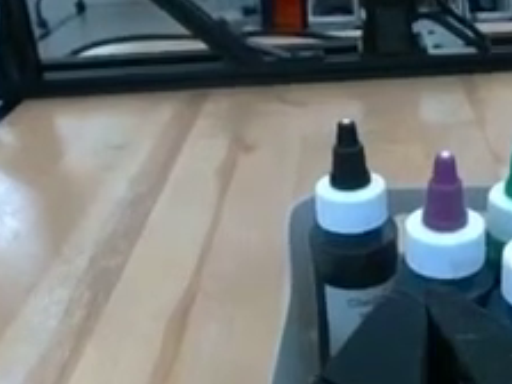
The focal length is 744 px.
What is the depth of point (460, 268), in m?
0.246
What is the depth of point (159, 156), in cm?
57.2
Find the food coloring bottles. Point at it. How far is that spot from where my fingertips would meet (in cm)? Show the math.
Where the fingertips would meet: at (421, 312), depth ~ 10.9 cm
Food coloring bottles: at (442, 238), depth ~ 24.5 cm
Forward = object depth - fingertip depth = 24.5 - 10.9 = 13.6 cm
Right of the fingertips ~ 2.0 cm
Down from the fingertips ~ -0.1 cm
Straight-line distance = sqrt(forward**2 + right**2 + down**2) = sqrt(13.6**2 + 2.0**2 + (-0.1)**2) = 13.7 cm
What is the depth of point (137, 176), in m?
0.539
